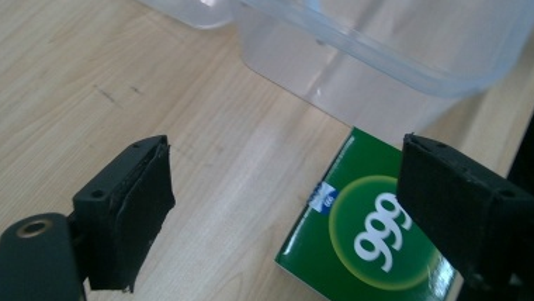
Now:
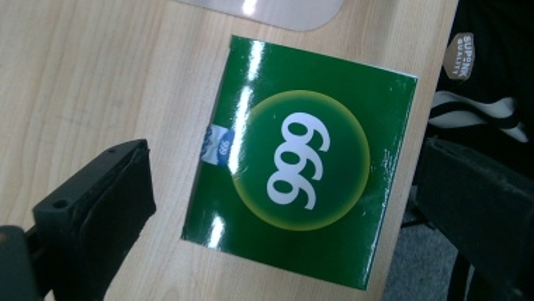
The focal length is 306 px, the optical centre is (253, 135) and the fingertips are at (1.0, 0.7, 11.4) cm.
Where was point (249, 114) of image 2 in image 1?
[353, 183]
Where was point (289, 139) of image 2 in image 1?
[380, 211]
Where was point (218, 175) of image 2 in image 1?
[319, 220]
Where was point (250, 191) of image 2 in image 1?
[340, 240]
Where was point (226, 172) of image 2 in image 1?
[326, 220]
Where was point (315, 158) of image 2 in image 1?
[397, 231]
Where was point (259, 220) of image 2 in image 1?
[341, 266]
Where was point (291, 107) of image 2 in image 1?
[386, 188]
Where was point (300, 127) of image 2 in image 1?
[389, 204]
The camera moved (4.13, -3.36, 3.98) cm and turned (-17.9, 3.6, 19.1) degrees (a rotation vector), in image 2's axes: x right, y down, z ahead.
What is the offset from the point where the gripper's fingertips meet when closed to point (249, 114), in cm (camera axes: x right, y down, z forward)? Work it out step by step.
In image 1: (353, 183)
Lens distortion: small
Without the rotation = (353, 183) rotated by (17.9, -3.6, -19.1) degrees = (328, 56)
Disparity in x = 328 - 249 = 79 px
Pixels from centre = 328 - 253 = 75 px
Depth = (focal length · move right - pixels from centre · move ahead) / disparity = (306 · 4.13 - 75 · 3.98) / 79 = (1263.78 - 298.5) / 79 = 965.28 / 79 = 12.2 cm
Right of the camera = (x - centre x) · depth / focal length = (249 - 253) · 12.2 / 306 = -0.2 cm
Down from the camera = (y - centre y) · depth / focal length = (114 - 135) · 12.2 / 306 = -0.8 cm
From the fingertips = (right, down, depth) - fingertips = (-0.2, -0.8, 12.2) - (1.0, 0.7, 11.4) = (-1.2, -1.5, 0.8) cm
Between the fingers? maybe
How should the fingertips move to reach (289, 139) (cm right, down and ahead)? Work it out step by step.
In image 1: (380, 211)
Lens distortion: small
Without the rotation = (380, 211) rotated by (17.9, -3.6, -19.1) degrees = (359, 74)
Disparity in x = 359 - 289 = 70 px
Pixels from centre = 359 - 253 = 106 px
Depth = (focal length · move right - pixels from centre · move ahead) / disparity = (306 · 4.13 - 106 · 3.98) / 70 = (1263.78 - 421.88) / 70 = 841.9 / 70 = 12.0 cm
Right of the camera = (x - centre x) · depth / focal length = (289 - 253) · 12.0 / 306 = 1.4 cm
Down from the camera = (y - centre y) · depth / focal length = (139 - 135) · 12.0 / 306 = 0.2 cm
From the fingertips = (right, down, depth) - fingertips = (1.4, 0.2, 12.0) - (1.0, 0.7, 11.4) = (0.4, -0.5, 0.6) cm
Between the fingers? maybe
